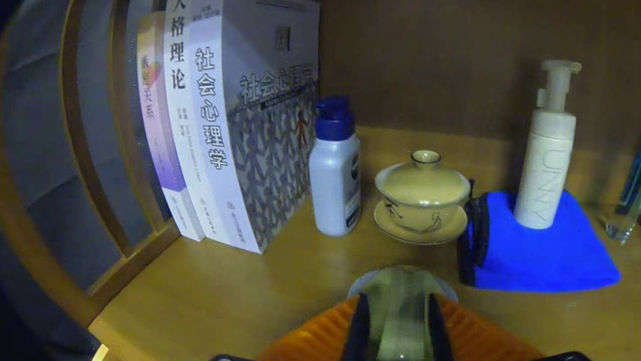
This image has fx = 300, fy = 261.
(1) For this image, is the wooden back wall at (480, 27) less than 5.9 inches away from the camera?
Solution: no
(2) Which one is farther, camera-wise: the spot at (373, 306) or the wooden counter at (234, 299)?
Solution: the wooden counter at (234, 299)
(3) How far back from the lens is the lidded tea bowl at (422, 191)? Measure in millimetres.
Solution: 223 millimetres
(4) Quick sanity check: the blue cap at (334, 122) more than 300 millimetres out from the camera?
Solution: no
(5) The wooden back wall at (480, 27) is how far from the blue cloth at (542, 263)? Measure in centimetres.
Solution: 26.3 centimetres
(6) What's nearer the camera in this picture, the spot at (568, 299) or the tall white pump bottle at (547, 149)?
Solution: the spot at (568, 299)
